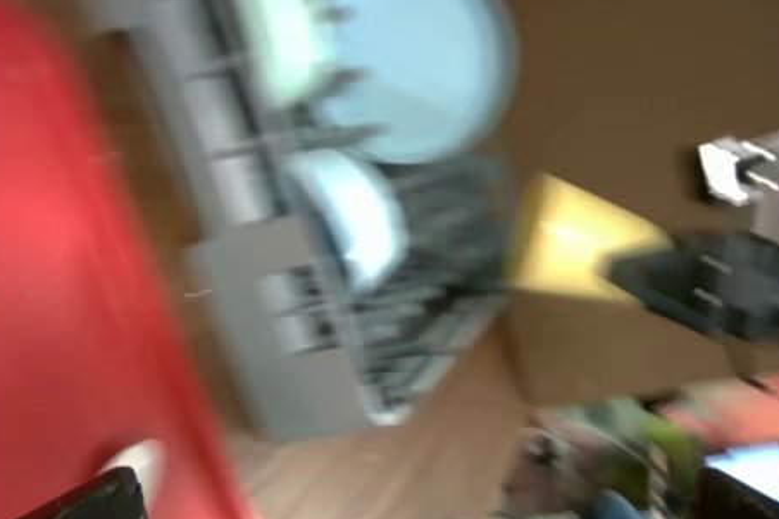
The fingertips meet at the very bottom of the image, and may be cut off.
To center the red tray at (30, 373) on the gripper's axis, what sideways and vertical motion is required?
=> Left by 0.203 m; down by 0.090 m.
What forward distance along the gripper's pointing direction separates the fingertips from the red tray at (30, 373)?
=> 0.171 m.
